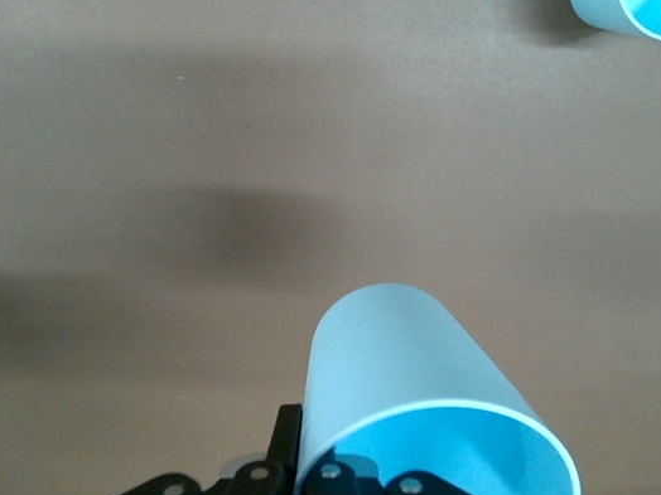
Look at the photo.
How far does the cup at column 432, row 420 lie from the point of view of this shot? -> 0.191 meters
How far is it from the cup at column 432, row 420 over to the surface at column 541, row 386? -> 0.282 meters
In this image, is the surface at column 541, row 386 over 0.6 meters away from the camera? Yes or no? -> no
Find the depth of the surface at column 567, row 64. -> 0.328 meters
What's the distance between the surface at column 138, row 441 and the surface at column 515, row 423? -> 0.411 meters
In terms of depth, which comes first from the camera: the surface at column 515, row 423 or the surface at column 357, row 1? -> the surface at column 515, row 423
